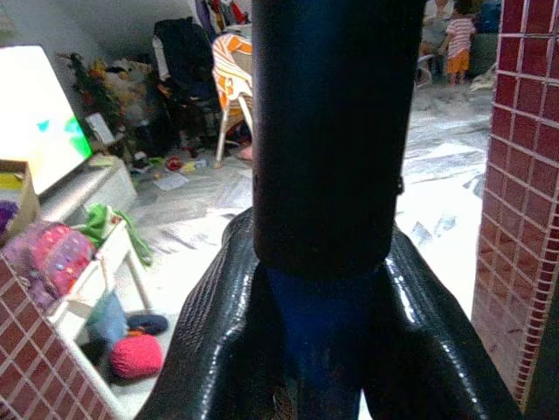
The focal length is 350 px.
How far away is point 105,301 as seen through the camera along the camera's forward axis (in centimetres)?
115.1

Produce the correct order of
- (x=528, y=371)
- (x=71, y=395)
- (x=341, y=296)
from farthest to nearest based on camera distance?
(x=71, y=395) > (x=528, y=371) > (x=341, y=296)

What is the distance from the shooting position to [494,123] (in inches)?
22.16

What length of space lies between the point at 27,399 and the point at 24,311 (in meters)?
0.150

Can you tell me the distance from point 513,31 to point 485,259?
0.395 meters

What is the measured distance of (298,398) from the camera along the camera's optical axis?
0.070 metres

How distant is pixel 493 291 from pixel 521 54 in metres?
0.415

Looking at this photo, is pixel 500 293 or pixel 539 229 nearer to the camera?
pixel 539 229

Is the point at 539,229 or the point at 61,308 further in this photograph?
the point at 61,308

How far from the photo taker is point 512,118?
1.703ft

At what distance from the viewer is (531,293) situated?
549mm

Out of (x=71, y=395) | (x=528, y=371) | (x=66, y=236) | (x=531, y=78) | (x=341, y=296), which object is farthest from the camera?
(x=66, y=236)

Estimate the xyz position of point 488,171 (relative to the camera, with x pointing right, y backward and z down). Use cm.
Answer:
(35.8, -60.3, -5.8)

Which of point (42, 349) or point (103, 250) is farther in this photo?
point (103, 250)

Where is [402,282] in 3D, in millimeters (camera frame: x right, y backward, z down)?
(22, -63, 13)

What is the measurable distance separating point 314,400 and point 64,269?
0.977m

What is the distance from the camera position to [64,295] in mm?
856

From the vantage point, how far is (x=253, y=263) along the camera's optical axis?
64 millimetres

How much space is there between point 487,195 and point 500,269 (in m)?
0.134

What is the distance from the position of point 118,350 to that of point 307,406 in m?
1.203

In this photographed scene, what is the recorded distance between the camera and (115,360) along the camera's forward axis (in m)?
1.073

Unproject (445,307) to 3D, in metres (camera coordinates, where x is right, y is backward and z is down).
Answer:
(0.029, -0.060, 0.017)

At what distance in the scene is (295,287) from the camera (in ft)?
0.198
